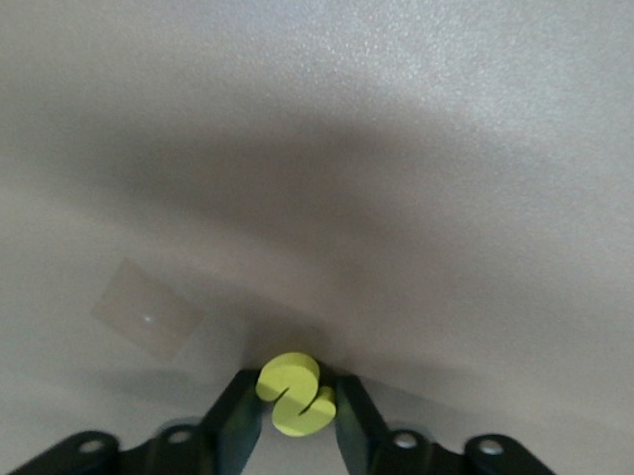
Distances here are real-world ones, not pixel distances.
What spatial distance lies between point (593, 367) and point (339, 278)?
0.084 m

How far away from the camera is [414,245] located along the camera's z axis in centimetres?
14.2

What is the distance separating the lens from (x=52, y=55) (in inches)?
5.34

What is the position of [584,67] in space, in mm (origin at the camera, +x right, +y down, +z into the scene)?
(72, -46, 127)

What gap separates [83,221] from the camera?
0.483 feet

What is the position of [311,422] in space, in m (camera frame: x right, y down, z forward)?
(-0.002, 0.056, 0.148)

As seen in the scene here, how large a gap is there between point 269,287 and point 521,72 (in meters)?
0.094

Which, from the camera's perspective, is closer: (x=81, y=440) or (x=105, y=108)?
(x=81, y=440)

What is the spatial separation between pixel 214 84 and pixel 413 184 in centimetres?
6.2

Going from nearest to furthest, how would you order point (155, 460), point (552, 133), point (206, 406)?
1. point (155, 460)
2. point (552, 133)
3. point (206, 406)

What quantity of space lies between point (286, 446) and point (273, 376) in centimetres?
3.3

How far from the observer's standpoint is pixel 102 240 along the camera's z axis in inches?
5.84

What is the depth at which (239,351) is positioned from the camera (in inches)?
6.09

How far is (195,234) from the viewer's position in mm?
146

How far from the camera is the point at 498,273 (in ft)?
0.467

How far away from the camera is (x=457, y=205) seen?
0.138m

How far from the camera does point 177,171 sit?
0.142m

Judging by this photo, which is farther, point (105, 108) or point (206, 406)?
point (206, 406)

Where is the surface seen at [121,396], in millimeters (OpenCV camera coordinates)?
(-64, 52, 162)

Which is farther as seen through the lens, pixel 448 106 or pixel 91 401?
pixel 91 401

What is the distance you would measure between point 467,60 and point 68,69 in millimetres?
110

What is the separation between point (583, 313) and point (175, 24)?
0.144m

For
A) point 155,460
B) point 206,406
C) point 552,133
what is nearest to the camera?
point 155,460
